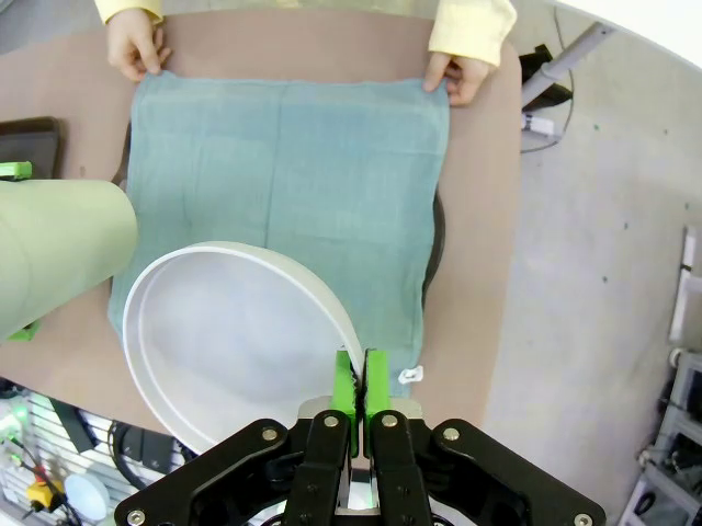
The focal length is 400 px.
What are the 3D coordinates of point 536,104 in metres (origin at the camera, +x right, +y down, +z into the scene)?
(0.696, -0.632, 1.317)

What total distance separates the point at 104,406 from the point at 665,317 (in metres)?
1.962

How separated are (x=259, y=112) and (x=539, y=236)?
4.057ft

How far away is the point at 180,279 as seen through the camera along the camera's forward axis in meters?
0.167

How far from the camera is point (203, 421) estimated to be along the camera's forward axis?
0.191 metres

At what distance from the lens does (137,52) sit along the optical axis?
0.411 metres

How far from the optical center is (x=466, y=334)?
1.556ft

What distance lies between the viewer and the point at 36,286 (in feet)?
0.458

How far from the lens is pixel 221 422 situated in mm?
193

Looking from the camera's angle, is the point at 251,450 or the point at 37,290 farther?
the point at 37,290

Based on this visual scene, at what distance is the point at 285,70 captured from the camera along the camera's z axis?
45.4 cm

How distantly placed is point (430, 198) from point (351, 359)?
0.334 m

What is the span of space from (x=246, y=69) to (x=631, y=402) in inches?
73.60

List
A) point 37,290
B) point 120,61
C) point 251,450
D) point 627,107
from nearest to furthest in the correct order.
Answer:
point 251,450 < point 37,290 < point 120,61 < point 627,107

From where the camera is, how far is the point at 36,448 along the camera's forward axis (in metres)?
0.653

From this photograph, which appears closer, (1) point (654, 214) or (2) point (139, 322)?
(2) point (139, 322)

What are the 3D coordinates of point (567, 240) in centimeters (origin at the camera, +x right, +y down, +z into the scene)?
(81.6, -11.8, 137.3)

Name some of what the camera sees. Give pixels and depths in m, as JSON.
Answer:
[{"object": "mat", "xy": [286, 186], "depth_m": 0.455}]
